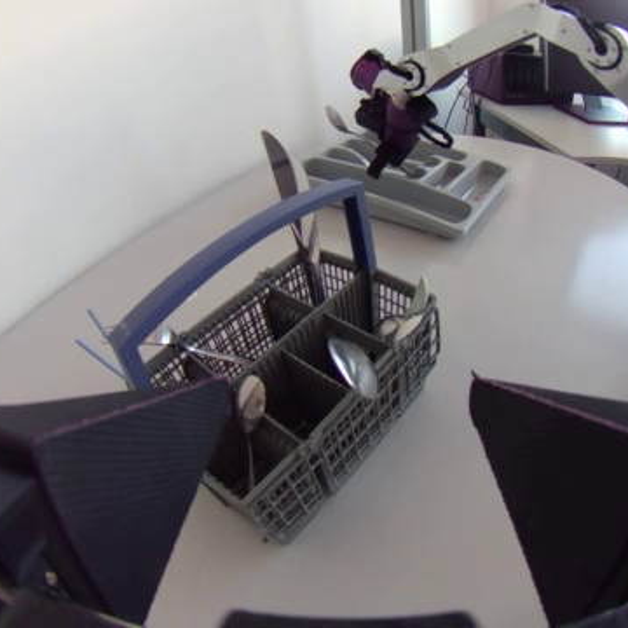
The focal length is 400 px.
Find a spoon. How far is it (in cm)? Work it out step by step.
Position in the image: (351, 358)
Edge pixels: (336, 338), (375, 397)
Span in the image = sqrt((375 - 336)**2 + (397 - 338)**2) = 71 px
Actual span ~ 4.0 cm
Distance from the camera = focal length * actual span / span in the image = 400 * 4.0 / 71 = 22.5 cm
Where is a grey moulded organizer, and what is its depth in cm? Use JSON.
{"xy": [436, 201], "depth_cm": 63.6}
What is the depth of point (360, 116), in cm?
58.4
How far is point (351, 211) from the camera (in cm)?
30.8
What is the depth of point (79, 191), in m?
0.577
